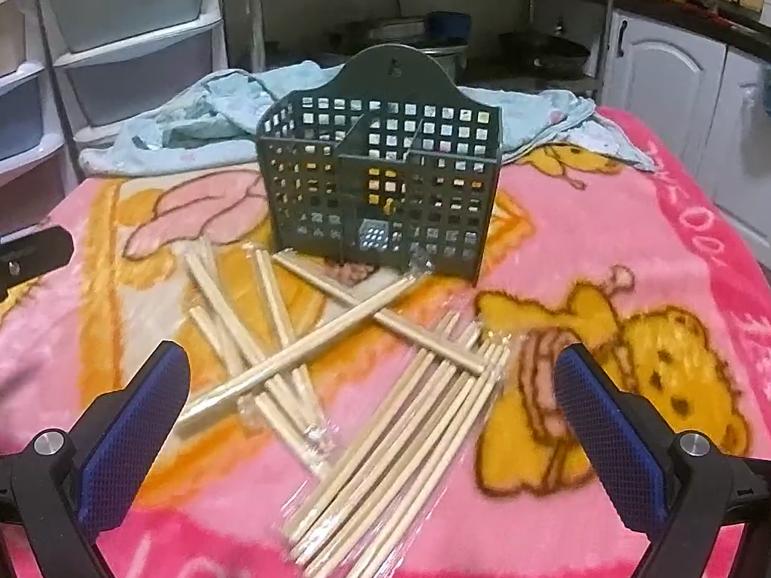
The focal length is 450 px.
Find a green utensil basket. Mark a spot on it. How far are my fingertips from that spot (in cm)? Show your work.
Where the fingertips would meet: pixel (376, 347), depth ≈ 12.9 cm
Green utensil basket: pixel (378, 165), depth ≈ 30.5 cm
Forward = object depth - fingertip depth = 30.5 - 12.9 = 17.6 cm
Right of the fingertips ≈ 0.3 cm
Down from the fingertips ≈ -7.7 cm
Distance = sqrt(forward^2 + right^2 + down^2) = sqrt(17.6^2 + 0.3^2 + (-7.7)^2) = 19.2 cm
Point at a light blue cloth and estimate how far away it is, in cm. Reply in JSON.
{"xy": [200, 128], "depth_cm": 54.2}
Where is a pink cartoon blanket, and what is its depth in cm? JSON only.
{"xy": [613, 256], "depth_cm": 35.9}
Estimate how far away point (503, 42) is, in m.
1.408
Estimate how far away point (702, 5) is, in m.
1.204
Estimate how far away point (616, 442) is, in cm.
7.5
